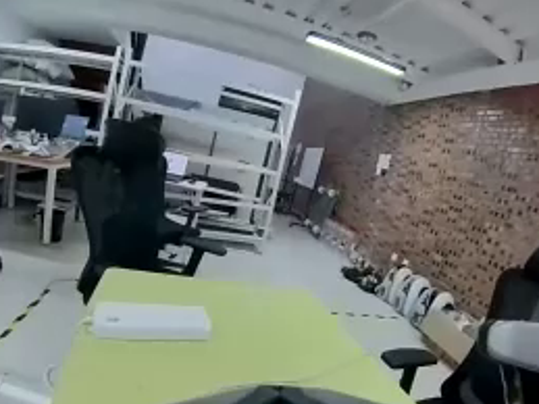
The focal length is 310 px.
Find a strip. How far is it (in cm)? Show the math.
Pixel: (152, 321)
Opposite edges: (92, 319), (211, 323)
Size in the image = sqrt((211 - 92)**2 + (323 - 319)**2) = 119 px
True size ~ 22.0 cm
Depth = focal length * true size / size in the image = 310 * 22.0 / 119 = 57.3 cm
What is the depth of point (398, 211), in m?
3.76
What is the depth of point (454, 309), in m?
2.60
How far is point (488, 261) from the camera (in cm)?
240.9
